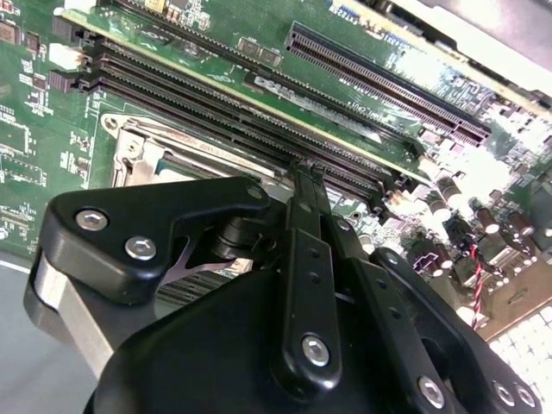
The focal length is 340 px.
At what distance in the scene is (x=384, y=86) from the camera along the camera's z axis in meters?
0.129

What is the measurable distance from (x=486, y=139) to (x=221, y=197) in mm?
120

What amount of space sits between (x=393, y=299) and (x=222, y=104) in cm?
10.1

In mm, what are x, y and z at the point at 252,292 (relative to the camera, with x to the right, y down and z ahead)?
(-5, 20, 79)

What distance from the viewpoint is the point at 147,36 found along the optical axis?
112 millimetres

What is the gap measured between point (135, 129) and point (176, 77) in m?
0.031

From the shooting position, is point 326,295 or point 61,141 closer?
point 326,295

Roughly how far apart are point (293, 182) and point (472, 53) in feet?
0.286

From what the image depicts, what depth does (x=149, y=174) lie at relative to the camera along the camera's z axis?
16.1cm

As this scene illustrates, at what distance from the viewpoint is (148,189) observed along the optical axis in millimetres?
91

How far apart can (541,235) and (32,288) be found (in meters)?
0.204

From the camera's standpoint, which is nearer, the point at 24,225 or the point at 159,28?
the point at 159,28

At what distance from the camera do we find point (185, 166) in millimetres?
161

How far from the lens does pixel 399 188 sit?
0.505 ft

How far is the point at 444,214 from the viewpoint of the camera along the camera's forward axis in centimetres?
16.3

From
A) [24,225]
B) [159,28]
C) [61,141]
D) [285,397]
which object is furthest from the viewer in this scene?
[24,225]

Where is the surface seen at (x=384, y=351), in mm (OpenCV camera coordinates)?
(23, 31, 72)

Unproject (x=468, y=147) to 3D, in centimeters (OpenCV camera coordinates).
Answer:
(8.6, -2.6, 15.0)

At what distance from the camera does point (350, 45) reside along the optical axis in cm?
12.9

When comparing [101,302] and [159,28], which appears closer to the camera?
[101,302]

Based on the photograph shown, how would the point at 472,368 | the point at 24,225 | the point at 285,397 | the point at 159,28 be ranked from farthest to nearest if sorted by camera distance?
the point at 24,225 → the point at 159,28 → the point at 472,368 → the point at 285,397

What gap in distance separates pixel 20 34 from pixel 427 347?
7.32 inches

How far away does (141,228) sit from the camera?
7.8 centimetres
